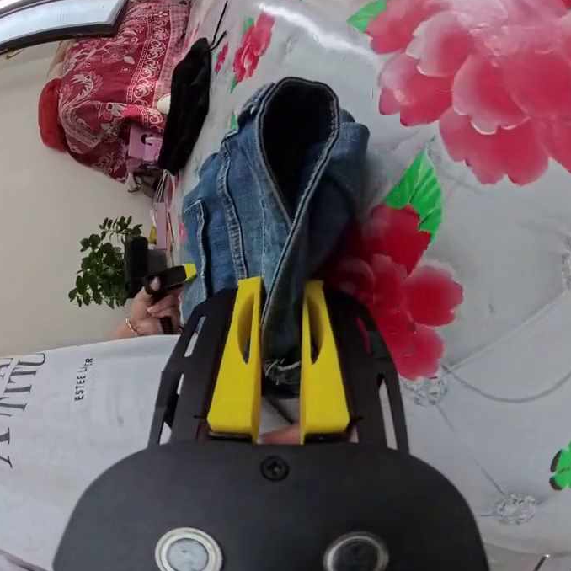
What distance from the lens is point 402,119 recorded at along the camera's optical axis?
142mm

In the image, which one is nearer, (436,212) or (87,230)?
(436,212)

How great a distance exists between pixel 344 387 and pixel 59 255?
6.388 ft

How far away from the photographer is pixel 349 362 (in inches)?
3.05

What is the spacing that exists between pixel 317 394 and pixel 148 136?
4.882 feet

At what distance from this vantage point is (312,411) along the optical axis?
6.3 centimetres

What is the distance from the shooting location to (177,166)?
73.2 cm

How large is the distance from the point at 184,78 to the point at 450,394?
2.809ft

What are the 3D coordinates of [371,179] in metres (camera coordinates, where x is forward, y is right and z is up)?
(0.177, 0.072, 0.085)

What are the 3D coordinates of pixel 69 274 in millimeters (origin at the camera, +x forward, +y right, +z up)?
(1220, -1504, 80)

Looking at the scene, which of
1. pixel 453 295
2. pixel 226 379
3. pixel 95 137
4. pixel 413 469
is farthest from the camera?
pixel 95 137

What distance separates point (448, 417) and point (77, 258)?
6.377 ft

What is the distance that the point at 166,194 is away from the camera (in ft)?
3.713

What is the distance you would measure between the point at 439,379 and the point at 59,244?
1.996 meters

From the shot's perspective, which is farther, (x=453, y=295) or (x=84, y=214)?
(x=84, y=214)

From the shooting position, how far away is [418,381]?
15.8 cm

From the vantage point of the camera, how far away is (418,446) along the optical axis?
0.496ft

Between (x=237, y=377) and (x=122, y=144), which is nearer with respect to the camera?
(x=237, y=377)

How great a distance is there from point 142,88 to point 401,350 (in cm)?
153.0

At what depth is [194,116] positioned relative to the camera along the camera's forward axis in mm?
526

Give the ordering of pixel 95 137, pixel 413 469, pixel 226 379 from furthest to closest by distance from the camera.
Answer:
pixel 95 137 > pixel 226 379 > pixel 413 469

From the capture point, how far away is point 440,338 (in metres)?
0.145

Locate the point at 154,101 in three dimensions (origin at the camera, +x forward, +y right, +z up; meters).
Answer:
(0.918, -0.682, 1.001)
